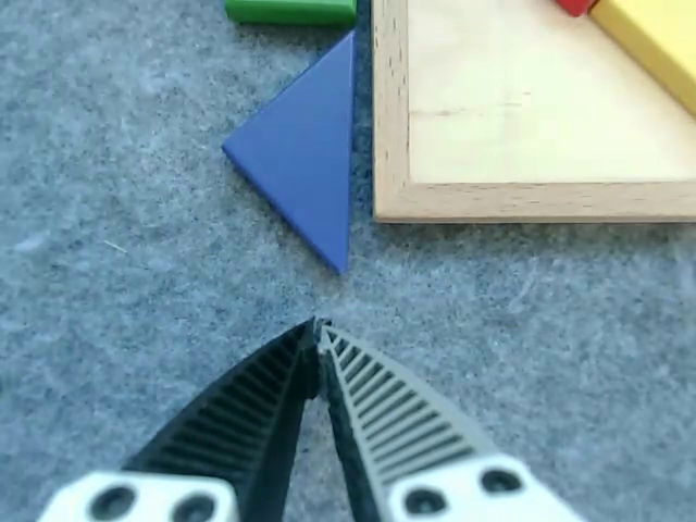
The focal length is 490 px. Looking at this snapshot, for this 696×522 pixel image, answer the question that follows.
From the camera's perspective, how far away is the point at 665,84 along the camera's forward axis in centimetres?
13.5

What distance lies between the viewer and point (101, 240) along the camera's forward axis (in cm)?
13.4

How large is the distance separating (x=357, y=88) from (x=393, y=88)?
0.042ft

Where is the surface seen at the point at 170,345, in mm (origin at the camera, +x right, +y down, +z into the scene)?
(-48, 23, 132)

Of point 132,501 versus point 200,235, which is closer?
point 132,501

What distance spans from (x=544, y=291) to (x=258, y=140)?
0.087 meters

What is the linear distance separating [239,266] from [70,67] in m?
0.074

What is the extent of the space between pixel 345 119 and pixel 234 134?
0.095ft

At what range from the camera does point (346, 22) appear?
0.136 meters

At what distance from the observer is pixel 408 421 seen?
0.290 ft

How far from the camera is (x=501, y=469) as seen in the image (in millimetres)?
74

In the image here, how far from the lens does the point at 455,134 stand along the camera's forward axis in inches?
5.33

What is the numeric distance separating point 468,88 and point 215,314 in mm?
93

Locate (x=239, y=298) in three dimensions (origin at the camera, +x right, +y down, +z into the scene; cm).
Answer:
(-2.9, 1.0, 13.4)

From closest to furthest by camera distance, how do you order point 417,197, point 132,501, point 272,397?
point 132,501
point 272,397
point 417,197

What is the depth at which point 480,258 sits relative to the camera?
13.5 centimetres

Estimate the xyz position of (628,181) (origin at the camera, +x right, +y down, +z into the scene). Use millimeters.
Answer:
(76, -22, 134)

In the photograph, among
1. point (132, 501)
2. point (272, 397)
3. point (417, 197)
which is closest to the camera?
point (132, 501)

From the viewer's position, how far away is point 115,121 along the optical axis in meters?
0.137

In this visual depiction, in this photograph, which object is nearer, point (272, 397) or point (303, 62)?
point (272, 397)

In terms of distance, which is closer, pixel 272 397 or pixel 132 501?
pixel 132 501

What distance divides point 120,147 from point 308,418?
0.295ft

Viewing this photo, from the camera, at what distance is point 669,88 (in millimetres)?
135
